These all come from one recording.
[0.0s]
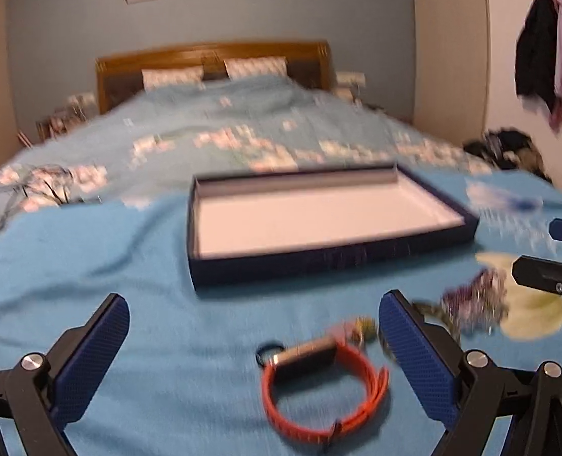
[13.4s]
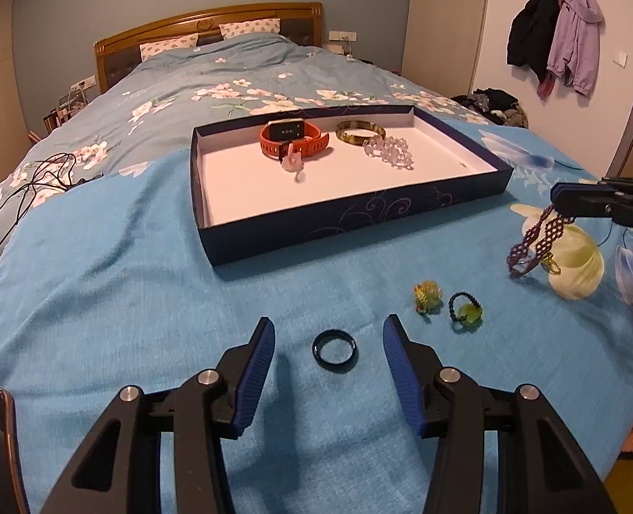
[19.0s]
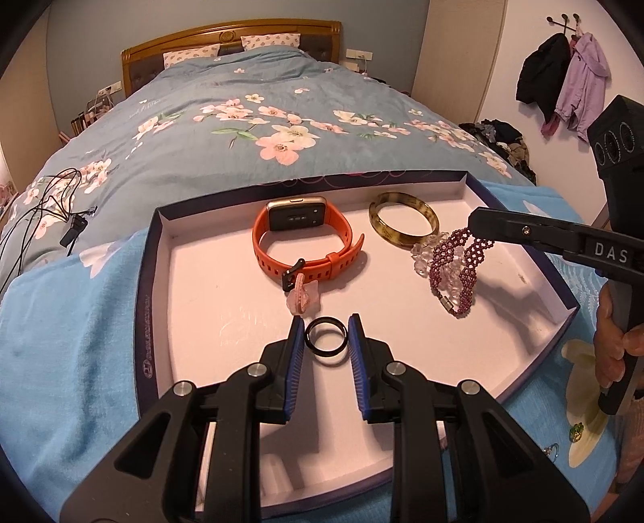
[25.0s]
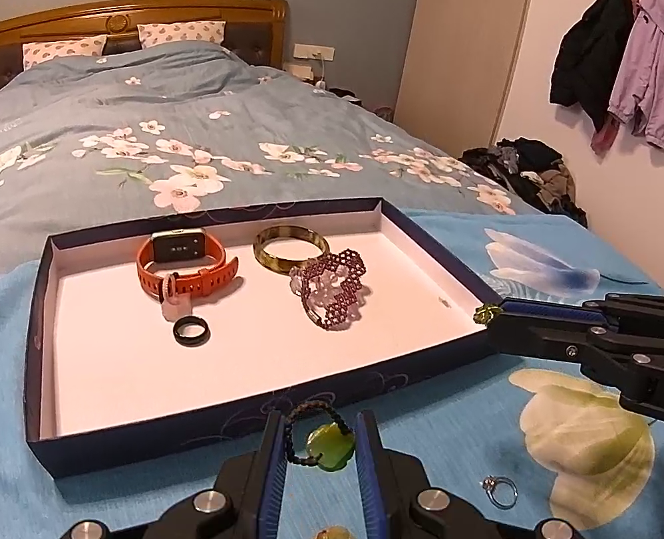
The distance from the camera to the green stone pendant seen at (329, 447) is 4.7 in.
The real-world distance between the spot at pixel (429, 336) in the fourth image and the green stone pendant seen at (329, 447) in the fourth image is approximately 6.7 in.
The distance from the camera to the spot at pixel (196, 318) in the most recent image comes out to 9.7 in.
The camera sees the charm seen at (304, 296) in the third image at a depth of 5.5 in.
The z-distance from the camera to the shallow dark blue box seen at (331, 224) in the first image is 13.6 in.
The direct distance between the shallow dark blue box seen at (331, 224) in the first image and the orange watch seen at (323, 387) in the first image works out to 8.0 in.
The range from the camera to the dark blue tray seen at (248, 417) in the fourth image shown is 7.0 in.
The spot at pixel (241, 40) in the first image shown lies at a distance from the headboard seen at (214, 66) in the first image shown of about 11.9 in.
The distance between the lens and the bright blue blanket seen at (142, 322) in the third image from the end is 5.6 in.
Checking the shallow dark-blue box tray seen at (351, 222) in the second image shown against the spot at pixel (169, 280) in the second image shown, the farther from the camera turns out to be the shallow dark-blue box tray seen at (351, 222) in the second image shown.
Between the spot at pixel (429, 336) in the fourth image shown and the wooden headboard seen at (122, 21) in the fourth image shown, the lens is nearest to the spot at pixel (429, 336) in the fourth image shown.
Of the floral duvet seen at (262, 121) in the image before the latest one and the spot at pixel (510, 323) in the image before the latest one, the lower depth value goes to the spot at pixel (510, 323) in the image before the latest one.
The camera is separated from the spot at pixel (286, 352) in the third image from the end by 5.4 in.
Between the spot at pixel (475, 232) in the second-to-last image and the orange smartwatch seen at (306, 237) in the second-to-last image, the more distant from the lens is the orange smartwatch seen at (306, 237) in the second-to-last image.
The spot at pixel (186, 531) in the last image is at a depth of 2.5 in.
